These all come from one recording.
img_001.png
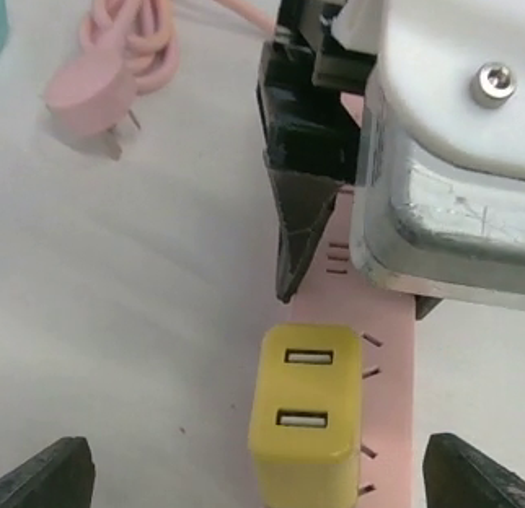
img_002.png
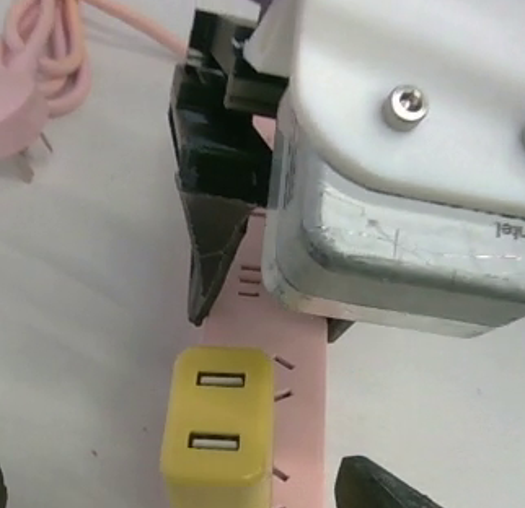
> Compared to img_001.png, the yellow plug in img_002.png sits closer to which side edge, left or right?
Left
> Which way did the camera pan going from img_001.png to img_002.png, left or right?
Right
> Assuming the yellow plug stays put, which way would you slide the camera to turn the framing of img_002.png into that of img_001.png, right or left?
Left
